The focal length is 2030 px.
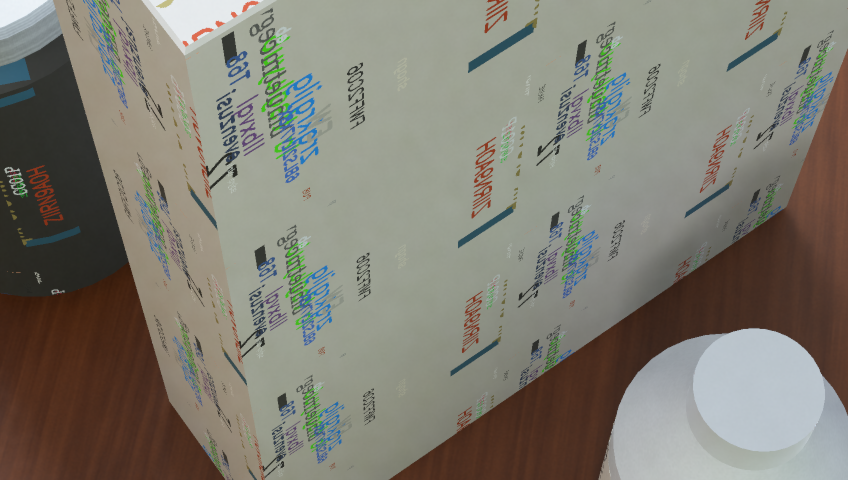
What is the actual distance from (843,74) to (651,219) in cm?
12.9

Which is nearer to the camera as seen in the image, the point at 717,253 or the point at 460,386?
the point at 460,386

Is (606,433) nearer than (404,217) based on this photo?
No

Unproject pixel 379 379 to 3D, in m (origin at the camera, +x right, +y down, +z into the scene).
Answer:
(-0.011, 0.035, 0.505)

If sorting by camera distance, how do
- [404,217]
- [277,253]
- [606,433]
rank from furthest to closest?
1. [606,433]
2. [404,217]
3. [277,253]

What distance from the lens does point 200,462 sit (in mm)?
582

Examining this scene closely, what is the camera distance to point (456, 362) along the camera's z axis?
534 mm

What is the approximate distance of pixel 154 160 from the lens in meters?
0.395

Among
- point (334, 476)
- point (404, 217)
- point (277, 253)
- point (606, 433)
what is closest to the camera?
point (277, 253)

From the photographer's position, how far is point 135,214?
0.452 m

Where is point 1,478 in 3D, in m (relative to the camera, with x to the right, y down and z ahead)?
(-0.121, 0.068, 0.579)

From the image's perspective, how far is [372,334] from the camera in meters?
0.477

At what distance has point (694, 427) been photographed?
46.7cm

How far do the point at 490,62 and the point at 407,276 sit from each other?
7.9 centimetres

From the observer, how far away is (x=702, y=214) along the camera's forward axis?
56.9 centimetres

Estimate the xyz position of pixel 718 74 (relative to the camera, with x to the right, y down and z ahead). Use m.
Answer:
(0.071, -0.040, 0.486)

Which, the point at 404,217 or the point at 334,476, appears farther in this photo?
the point at 334,476

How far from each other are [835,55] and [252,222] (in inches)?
8.15

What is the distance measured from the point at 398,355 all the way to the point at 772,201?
0.513 ft

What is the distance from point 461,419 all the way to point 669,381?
0.342 ft

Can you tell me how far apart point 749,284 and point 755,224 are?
0.019m

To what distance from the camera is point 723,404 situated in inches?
18.08

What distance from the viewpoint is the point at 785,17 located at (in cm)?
48.4
